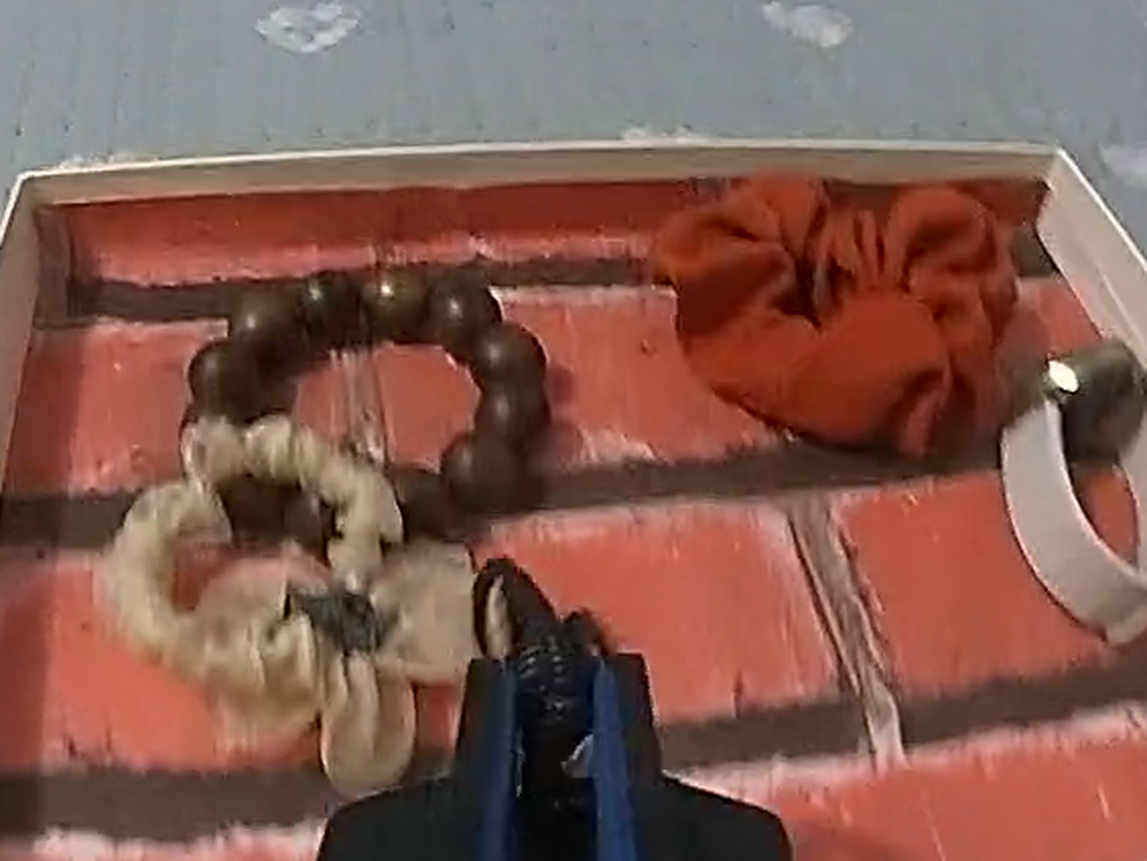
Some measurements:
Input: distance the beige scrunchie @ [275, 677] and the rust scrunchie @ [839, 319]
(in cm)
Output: Approximately 17.0 centimeters.
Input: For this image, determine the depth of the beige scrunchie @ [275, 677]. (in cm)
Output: Approximately 24.4 centimeters.
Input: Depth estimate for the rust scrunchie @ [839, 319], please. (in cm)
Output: Approximately 32.2 centimeters.
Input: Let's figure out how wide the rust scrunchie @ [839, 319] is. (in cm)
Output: Approximately 8.9 centimeters.
